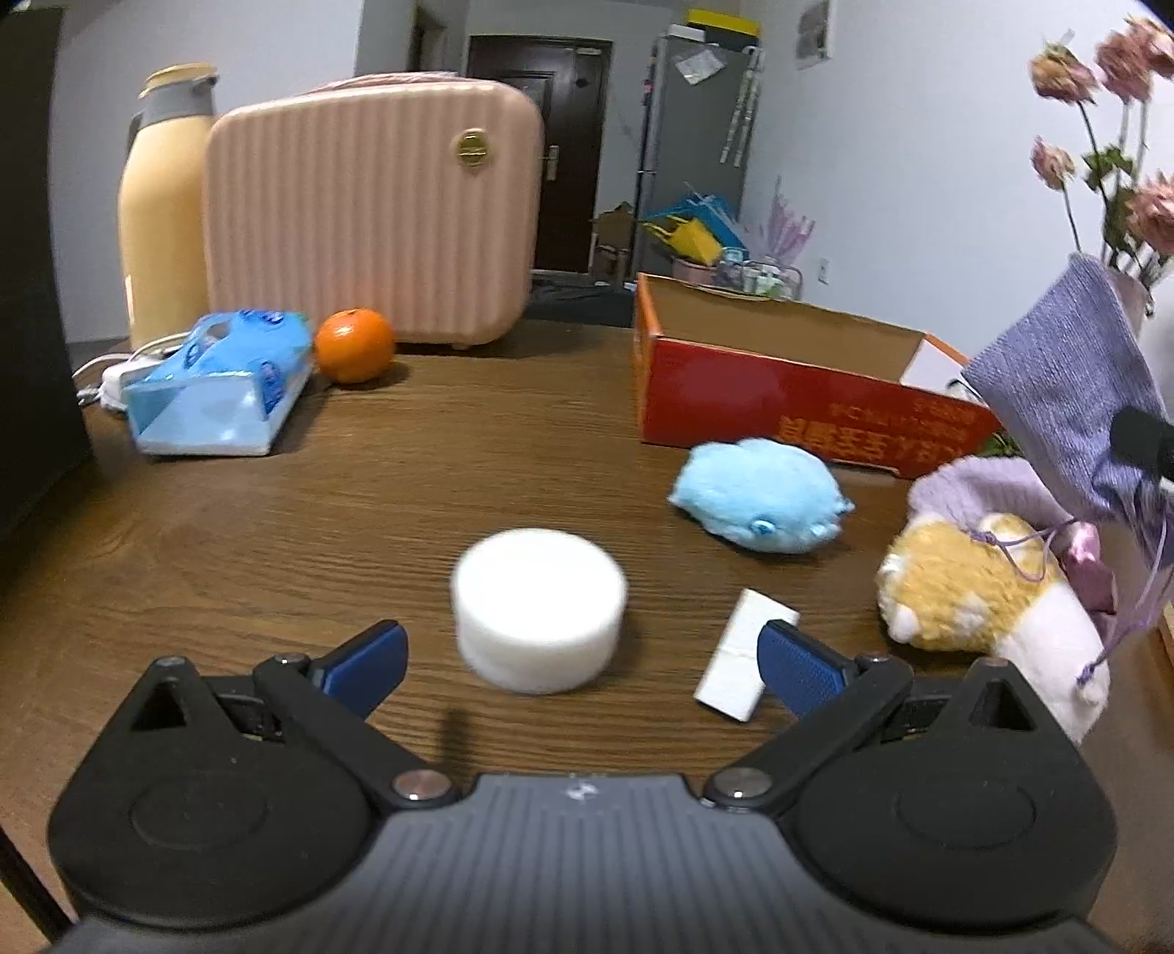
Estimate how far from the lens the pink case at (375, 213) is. 375 millimeters
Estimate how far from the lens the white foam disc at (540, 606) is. 174 millimeters
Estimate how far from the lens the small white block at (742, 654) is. 177 millimeters
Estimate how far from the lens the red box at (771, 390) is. 317 millimeters
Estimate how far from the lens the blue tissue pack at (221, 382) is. 260 millimeters
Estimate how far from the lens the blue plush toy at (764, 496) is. 246 millimeters
